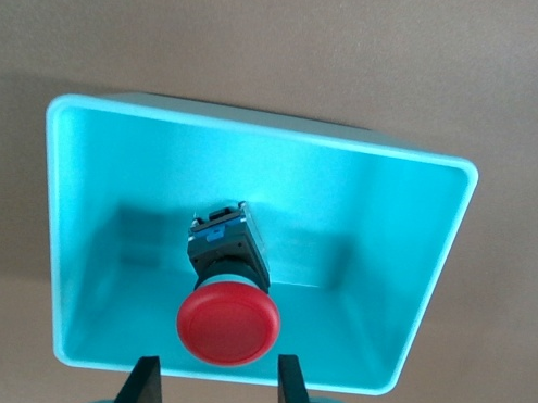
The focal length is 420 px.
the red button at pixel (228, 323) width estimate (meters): 0.038
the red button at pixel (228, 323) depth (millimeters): 156
